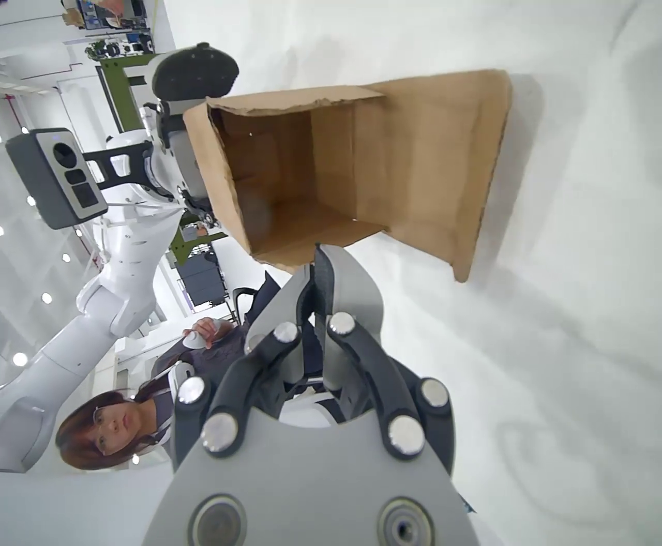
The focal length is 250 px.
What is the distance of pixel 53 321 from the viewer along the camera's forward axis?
447.6cm

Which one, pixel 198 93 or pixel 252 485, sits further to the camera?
pixel 198 93

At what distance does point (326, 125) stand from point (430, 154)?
0.267ft

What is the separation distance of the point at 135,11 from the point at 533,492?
6.606m

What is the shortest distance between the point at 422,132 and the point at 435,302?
88 millimetres

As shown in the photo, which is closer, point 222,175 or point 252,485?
point 252,485

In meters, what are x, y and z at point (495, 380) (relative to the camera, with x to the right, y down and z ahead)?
(0.089, 0.058, 0.119)

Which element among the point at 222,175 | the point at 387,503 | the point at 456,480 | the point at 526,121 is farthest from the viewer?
the point at 456,480

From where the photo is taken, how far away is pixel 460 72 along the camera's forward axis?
81 millimetres

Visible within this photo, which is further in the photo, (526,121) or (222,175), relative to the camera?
(222,175)

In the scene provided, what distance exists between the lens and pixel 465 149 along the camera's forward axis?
0.299ft

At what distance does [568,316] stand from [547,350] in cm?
1.9

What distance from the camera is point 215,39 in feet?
0.880

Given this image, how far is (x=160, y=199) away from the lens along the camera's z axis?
26.8 cm

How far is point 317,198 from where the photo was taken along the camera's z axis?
0.195m

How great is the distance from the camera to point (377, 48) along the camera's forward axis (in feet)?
0.347

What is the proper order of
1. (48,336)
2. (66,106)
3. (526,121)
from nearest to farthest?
(526,121)
(48,336)
(66,106)

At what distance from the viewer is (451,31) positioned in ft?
0.256

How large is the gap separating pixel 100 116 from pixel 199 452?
24.851 ft

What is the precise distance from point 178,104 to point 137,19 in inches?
251.10

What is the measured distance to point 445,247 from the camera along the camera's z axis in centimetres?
11.6

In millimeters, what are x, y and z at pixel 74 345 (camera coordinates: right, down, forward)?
(-439, 143, 417)

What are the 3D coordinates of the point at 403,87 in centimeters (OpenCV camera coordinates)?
(3.6, -7.8, 10.3)
